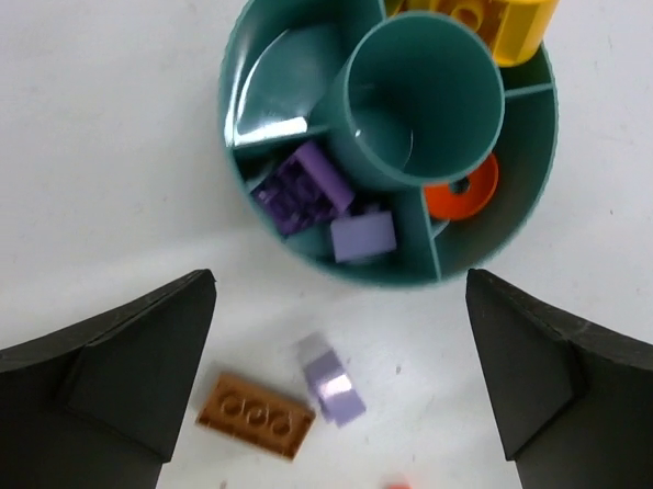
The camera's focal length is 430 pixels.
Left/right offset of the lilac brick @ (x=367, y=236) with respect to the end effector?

1.2 centimeters to the right

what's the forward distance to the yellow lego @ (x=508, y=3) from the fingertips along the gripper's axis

8.8 centimeters

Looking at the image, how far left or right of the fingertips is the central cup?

3.8 centimeters to the right

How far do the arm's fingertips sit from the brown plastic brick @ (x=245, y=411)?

15.2 centimeters

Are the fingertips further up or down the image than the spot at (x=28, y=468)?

Up

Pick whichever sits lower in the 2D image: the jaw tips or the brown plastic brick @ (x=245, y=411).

The brown plastic brick @ (x=245, y=411)

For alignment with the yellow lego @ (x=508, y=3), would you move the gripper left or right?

Right

